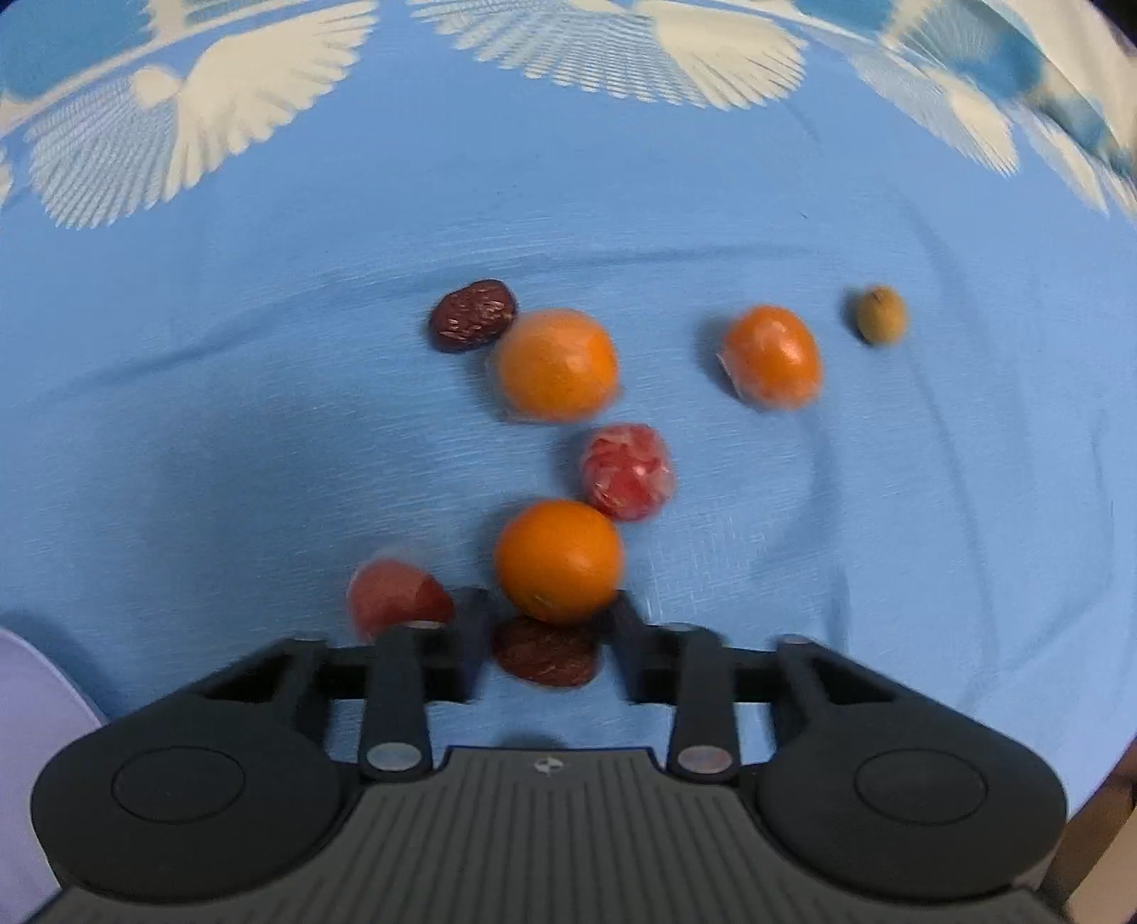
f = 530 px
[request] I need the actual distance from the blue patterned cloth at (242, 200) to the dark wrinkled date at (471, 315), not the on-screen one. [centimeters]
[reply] about 14.1 centimeters
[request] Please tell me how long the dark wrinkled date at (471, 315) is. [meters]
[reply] about 0.031 meters
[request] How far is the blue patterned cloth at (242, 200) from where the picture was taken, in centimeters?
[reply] about 19.2 centimeters
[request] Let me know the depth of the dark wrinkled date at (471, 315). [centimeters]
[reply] about 17.2 centimeters
